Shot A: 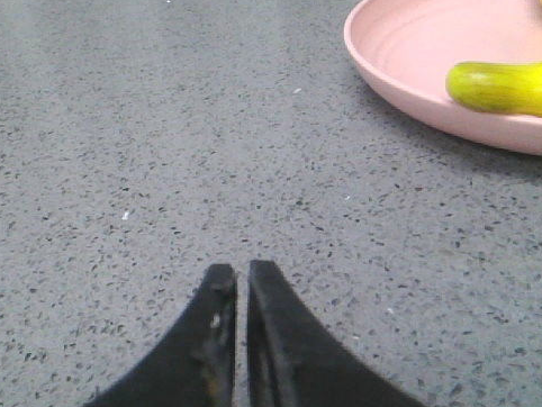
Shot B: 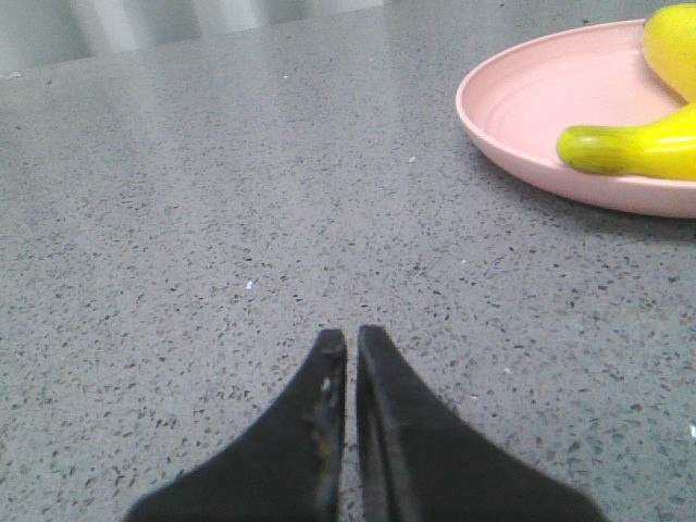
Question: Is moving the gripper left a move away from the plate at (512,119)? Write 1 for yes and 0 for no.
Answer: 1

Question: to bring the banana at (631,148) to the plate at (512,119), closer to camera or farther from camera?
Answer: Farther

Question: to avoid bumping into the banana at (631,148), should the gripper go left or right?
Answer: Left

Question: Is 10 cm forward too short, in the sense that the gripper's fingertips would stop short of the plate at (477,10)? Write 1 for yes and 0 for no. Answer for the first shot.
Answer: 1

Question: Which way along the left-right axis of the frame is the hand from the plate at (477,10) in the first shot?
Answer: Left

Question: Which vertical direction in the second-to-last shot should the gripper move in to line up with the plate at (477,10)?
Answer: Up

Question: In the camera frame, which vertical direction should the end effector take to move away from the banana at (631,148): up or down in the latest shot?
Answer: Down

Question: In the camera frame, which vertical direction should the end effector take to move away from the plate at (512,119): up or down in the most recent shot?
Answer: Down

